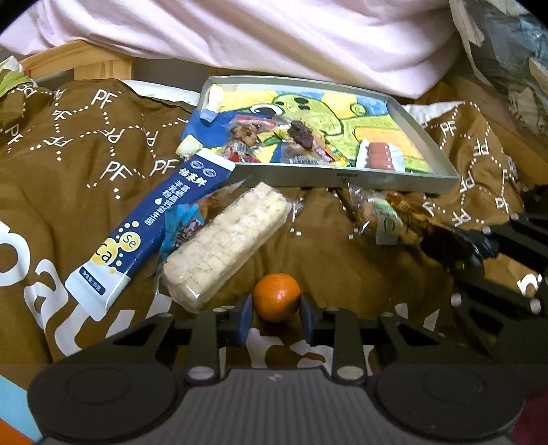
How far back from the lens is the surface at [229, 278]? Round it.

0.19 metres

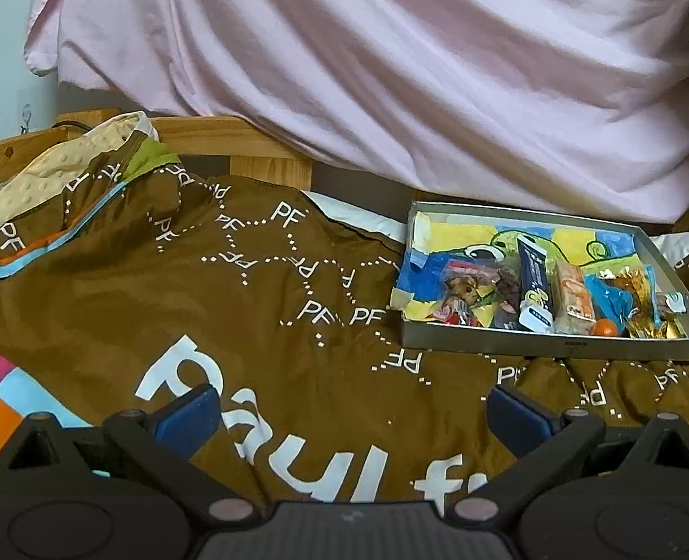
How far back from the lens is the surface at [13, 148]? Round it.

0.41 metres

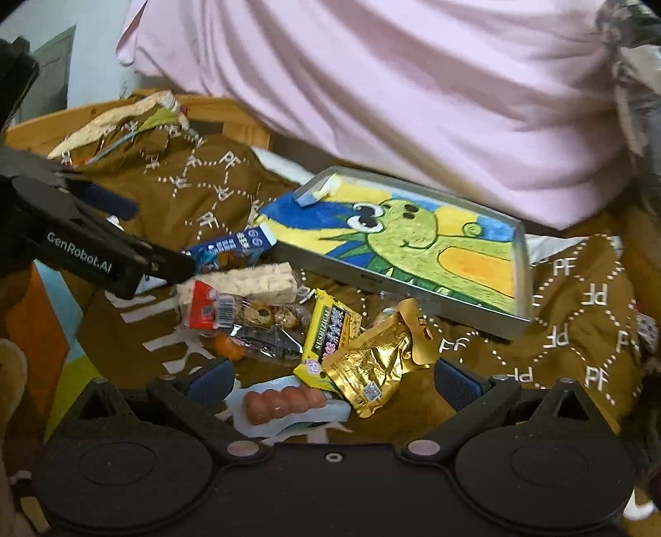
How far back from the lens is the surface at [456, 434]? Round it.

0.06 metres

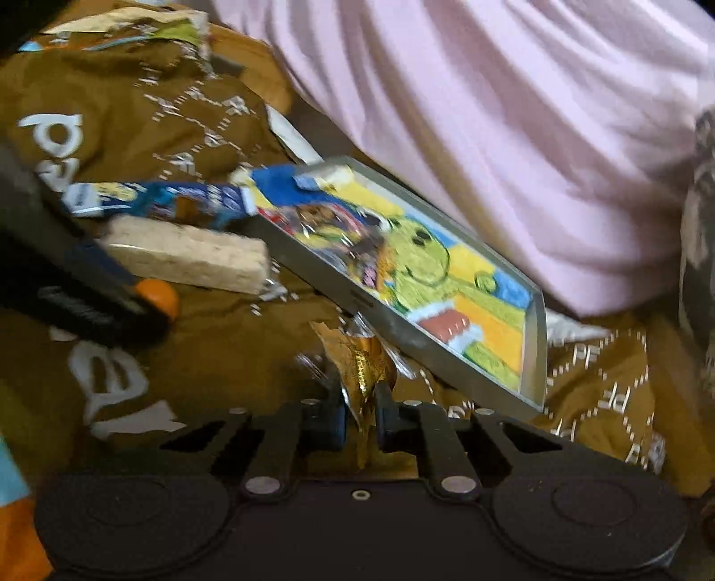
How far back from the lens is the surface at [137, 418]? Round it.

0.13 metres

